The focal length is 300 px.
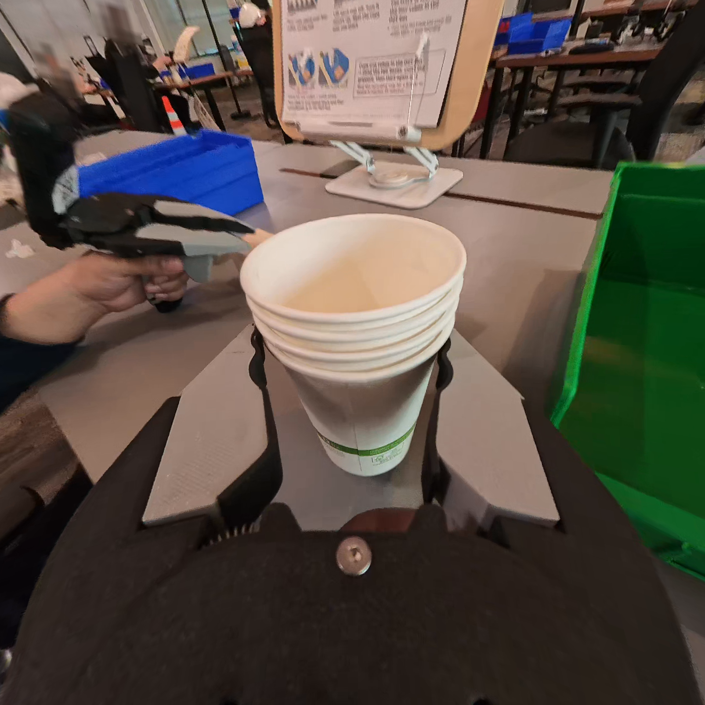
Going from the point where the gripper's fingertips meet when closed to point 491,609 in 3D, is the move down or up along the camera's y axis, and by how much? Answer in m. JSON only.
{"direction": "down", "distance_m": 0.053}

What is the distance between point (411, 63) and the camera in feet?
1.182

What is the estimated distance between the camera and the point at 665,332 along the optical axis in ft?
0.858

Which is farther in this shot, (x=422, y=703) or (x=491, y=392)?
(x=491, y=392)

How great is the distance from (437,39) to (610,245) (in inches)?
11.85

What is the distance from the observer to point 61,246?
0.957ft

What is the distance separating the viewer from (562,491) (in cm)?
6.4

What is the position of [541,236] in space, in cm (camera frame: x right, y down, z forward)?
(24.7, -15.2, 38.7)

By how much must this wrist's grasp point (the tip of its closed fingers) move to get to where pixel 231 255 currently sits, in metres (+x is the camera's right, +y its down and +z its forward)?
(-0.186, -0.135, 0.301)

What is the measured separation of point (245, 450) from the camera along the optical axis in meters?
0.072

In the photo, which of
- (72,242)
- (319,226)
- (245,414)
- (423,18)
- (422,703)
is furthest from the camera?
(423,18)

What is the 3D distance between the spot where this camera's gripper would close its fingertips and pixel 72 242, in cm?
31.8

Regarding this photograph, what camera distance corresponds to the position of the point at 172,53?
3609 millimetres

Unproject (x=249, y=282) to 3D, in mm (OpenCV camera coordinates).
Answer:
(-36, -25, 104)

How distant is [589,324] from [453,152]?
1.874 metres

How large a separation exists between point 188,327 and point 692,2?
282.5 cm

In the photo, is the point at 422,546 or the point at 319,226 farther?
the point at 319,226

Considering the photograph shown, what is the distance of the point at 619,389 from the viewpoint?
23.2 cm

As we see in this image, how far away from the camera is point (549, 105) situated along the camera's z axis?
287.6 cm

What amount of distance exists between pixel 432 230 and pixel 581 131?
5.977 feet

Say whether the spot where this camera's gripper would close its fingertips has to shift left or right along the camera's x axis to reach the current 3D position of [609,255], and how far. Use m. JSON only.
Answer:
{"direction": "right", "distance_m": 0.268}

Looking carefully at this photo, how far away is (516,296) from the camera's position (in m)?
0.318

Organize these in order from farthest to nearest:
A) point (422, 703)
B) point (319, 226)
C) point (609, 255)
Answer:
point (609, 255), point (319, 226), point (422, 703)

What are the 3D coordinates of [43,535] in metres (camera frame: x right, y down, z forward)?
(-0.378, 0.224, 0.362)

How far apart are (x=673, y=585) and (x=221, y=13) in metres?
7.946

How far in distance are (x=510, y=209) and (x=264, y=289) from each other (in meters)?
0.461
